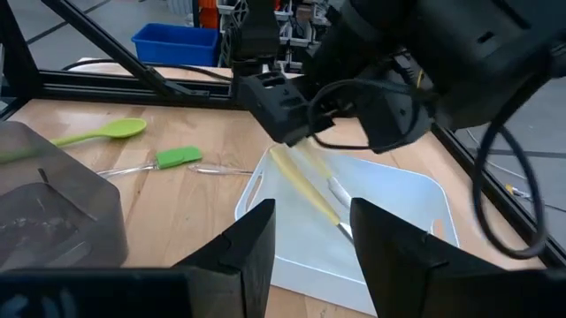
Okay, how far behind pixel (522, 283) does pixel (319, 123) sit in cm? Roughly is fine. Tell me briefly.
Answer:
Pixel (319, 123) is 19cm farther back.
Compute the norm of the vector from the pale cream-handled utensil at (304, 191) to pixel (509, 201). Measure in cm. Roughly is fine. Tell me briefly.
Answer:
Roughly 30cm.
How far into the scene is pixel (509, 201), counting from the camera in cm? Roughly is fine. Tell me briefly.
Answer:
About 39cm.
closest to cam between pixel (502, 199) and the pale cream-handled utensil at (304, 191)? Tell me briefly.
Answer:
Closer: the pale cream-handled utensil at (304, 191)
